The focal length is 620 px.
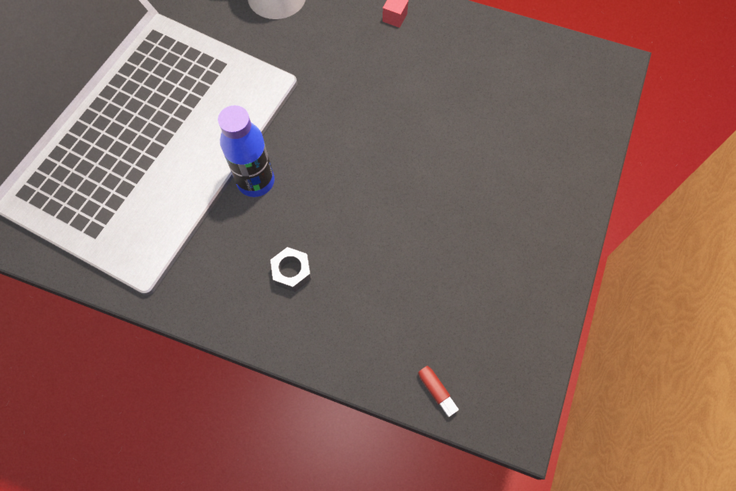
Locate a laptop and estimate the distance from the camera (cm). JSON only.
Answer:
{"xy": [119, 129], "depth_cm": 72.8}

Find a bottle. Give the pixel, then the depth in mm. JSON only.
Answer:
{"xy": [245, 152], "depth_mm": 623}

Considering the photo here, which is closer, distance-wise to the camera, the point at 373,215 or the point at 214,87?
the point at 373,215

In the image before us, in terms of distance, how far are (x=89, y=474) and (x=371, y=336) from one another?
0.81 meters

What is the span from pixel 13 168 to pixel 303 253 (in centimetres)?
34.4

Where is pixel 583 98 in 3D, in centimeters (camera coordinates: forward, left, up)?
(75.9, -26.3, 17.9)

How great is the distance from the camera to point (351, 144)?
73.5cm

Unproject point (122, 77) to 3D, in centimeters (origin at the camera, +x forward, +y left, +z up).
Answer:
(75.4, 29.8, 20.3)

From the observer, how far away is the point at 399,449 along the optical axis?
118.7 centimetres

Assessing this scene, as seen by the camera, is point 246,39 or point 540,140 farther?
point 246,39

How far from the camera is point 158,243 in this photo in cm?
67.6

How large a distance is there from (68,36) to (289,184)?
1.006 ft

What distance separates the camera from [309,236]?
0.69 m

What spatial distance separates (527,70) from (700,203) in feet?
1.16

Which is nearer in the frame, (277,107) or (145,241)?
(145,241)

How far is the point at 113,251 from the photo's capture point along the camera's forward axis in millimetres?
672

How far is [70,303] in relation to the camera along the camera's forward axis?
129.3cm

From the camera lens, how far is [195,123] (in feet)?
2.40

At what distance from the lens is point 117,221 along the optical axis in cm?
68.5
